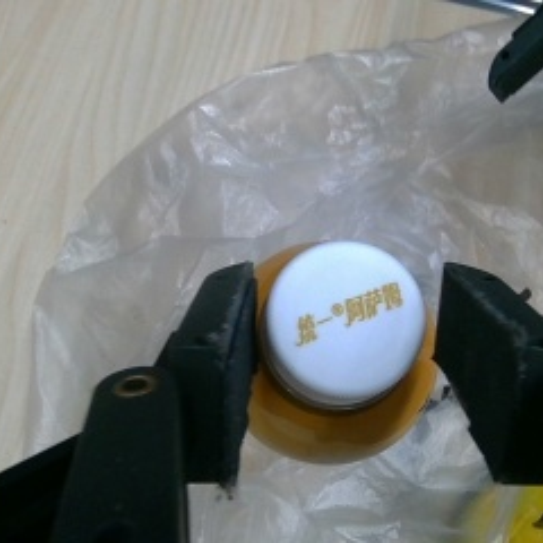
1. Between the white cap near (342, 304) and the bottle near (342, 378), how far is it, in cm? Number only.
1.3
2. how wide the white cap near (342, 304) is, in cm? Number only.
2.9
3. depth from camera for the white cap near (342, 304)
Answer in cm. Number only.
8.7
